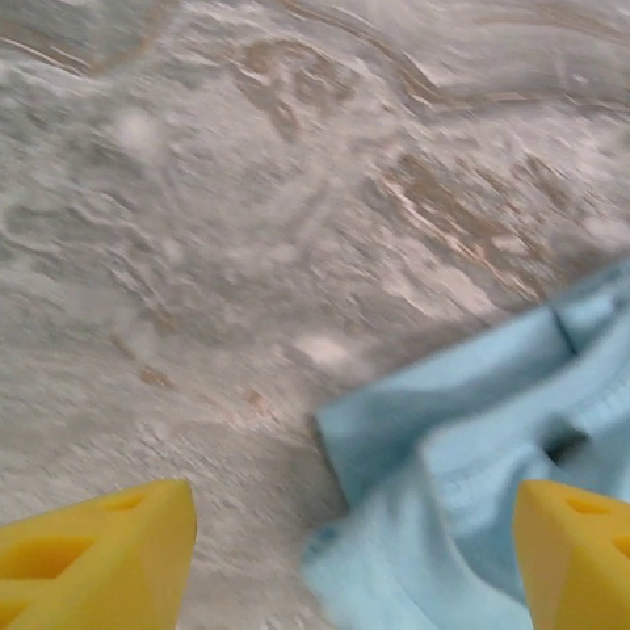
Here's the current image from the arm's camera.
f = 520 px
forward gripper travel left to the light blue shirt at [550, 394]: 4 in
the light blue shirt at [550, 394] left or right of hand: right
